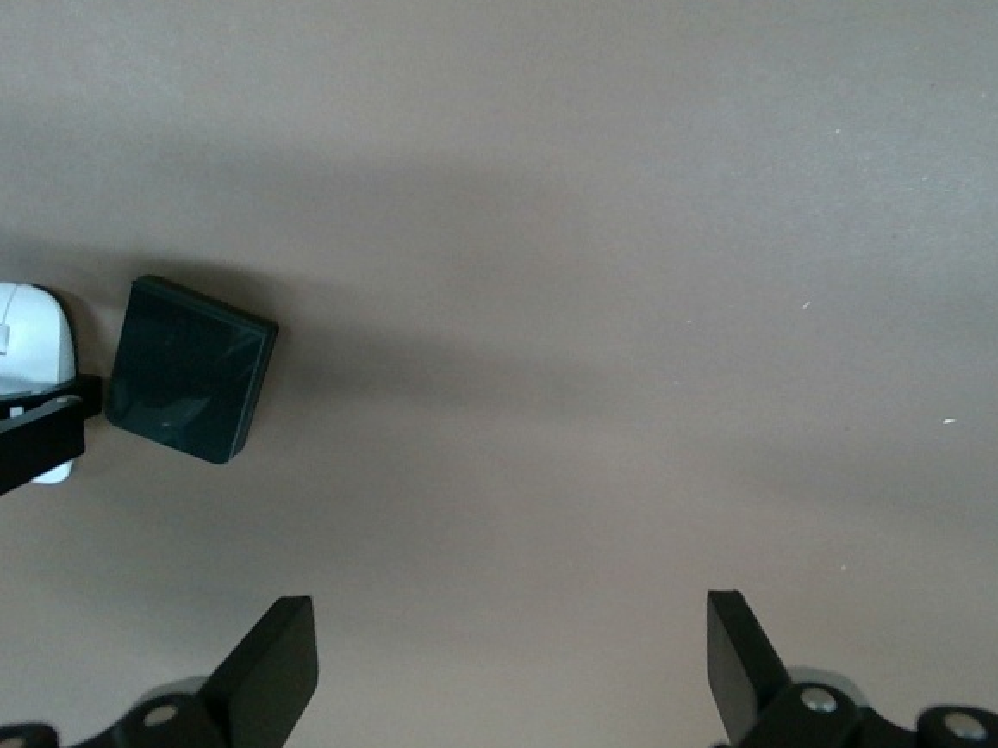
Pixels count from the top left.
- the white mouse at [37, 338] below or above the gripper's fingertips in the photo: above
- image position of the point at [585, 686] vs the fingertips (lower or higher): lower
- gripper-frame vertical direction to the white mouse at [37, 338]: up
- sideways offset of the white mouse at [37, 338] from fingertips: 25.9 centimetres to the left
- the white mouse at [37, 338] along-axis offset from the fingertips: 19.1 centimetres
